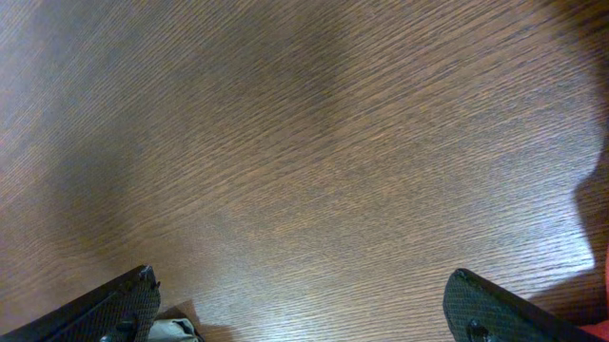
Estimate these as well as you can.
Using depth, how far is the point at <118, 67> from the point at <59, 111>?
A: 90 mm B: 51 mm
Answer: A: 90 mm
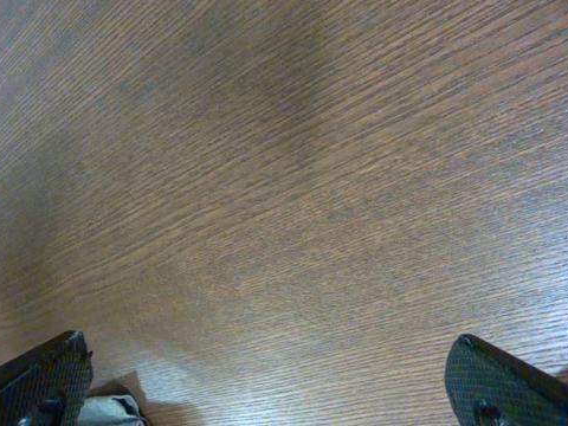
Using depth, how far is the point at <89, 308> from the point at <212, 314>?
A: 62 mm B: 103 mm
Answer: B: 103 mm
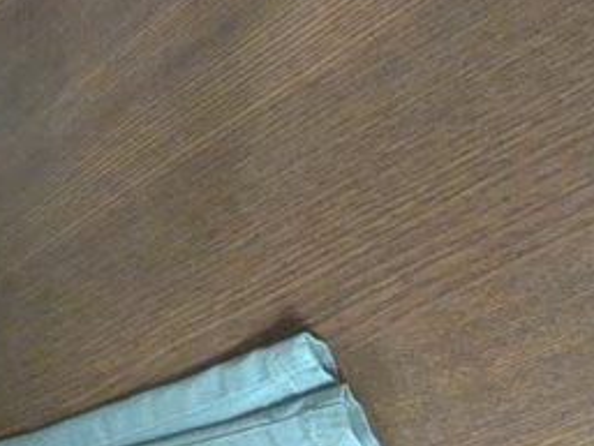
Using depth, how far is the point at <463, 241> from the point at <303, 326>?
A: 108 mm B: 76 mm
Answer: B: 76 mm
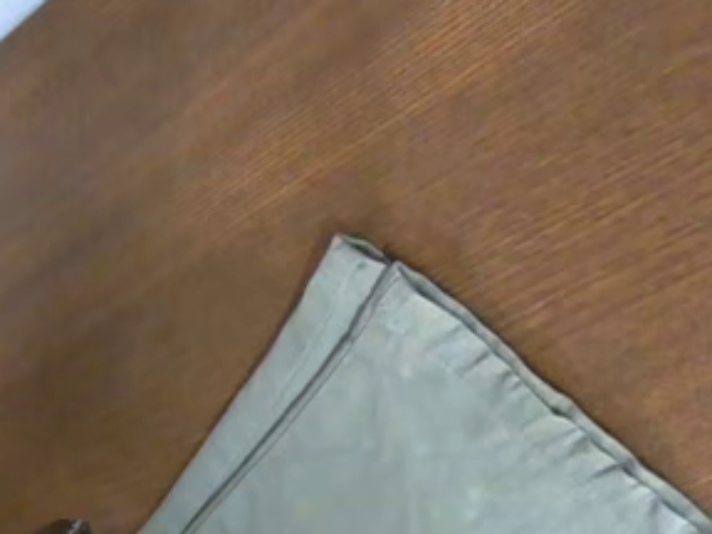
Using depth, how far is the point at <33, 310> from the point at <216, 473>?
A: 128 mm B: 43 mm C: 25 mm D: 75 mm
Answer: A: 128 mm
